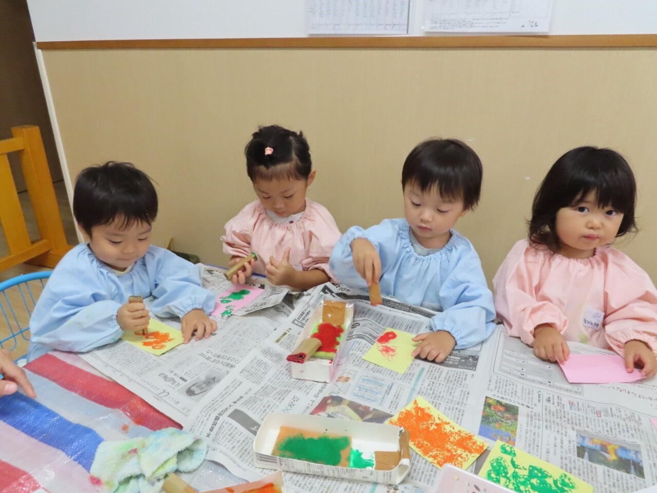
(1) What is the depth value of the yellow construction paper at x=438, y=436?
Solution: 70.7 cm.
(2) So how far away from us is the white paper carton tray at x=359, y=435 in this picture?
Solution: 70.5 cm.
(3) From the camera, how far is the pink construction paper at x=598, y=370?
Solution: 82.1 cm.
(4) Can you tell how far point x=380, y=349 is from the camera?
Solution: 86.4 cm.
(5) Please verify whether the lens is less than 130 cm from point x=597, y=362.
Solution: Yes.
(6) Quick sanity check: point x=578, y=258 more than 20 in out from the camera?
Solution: Yes.
